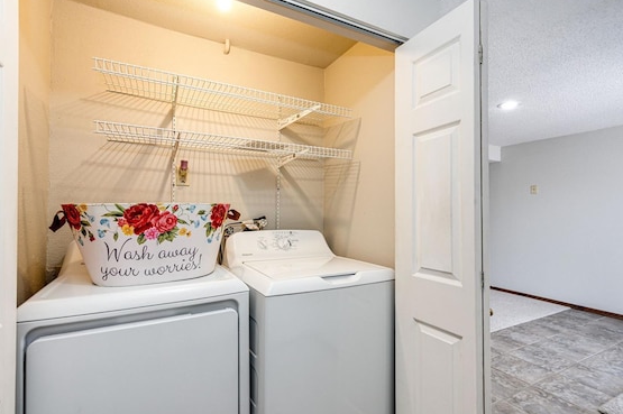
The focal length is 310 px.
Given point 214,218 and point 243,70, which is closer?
point 214,218

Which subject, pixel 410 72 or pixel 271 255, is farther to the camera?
pixel 271 255

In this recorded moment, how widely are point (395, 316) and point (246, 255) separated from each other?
32.3 inches

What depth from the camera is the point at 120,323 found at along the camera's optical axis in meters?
1.02

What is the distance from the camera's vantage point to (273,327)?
1.20 m

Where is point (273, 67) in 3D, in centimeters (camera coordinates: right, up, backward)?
(-27, 97, -213)

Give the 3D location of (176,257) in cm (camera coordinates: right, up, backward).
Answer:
(-54, -20, -120)

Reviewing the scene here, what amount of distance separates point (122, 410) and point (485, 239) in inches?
54.6

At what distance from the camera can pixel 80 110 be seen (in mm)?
1568

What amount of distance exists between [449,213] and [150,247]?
1.16 m

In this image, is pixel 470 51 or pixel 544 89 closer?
pixel 470 51

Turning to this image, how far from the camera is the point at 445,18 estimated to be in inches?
49.5

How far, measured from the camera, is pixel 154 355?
1.04m

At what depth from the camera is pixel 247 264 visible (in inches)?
62.2

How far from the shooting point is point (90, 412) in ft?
3.10

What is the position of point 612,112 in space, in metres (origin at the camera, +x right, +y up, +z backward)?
(3.44, 1.08, -3.64)

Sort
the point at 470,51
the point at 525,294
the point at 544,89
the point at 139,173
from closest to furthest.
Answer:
the point at 470,51
the point at 139,173
the point at 544,89
the point at 525,294

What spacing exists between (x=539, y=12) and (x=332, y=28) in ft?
4.28

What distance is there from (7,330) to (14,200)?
34cm

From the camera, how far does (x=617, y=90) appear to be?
2951 millimetres

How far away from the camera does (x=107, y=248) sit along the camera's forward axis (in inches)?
42.4

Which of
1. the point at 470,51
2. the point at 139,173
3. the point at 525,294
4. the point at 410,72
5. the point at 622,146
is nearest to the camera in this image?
the point at 470,51

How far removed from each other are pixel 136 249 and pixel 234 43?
147cm
